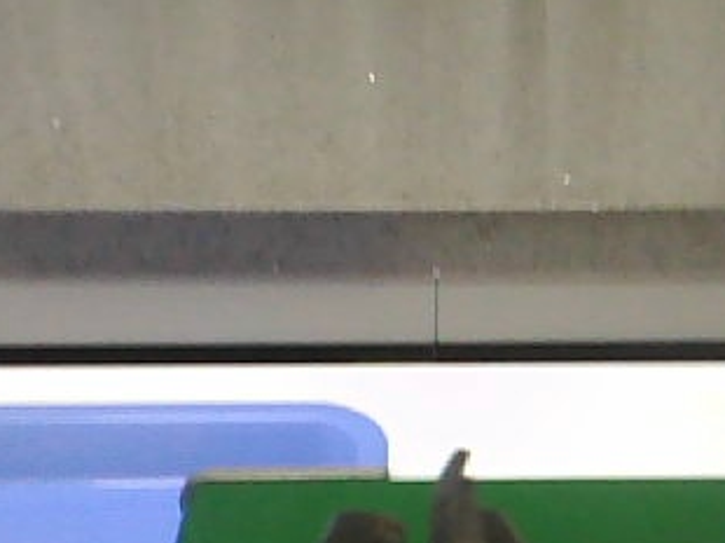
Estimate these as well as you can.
How far do you reckon the spot at pixel [501, 349] is from the spot at pixel [508, 406]? In metres, please.
Answer: 0.04 metres.
How far do you reckon the spot at pixel [684, 260] is from the spot at pixel [520, 511]? In metres, please.
Answer: 0.23 metres.
How far do you reckon the spot at pixel [190, 92] is from the spot at pixel [358, 165]? In metres, please.
Answer: 0.16 metres.
From where this photo was taken, how far away is the spot at pixel [10, 289]? In metres, please.
Answer: 0.62 metres.
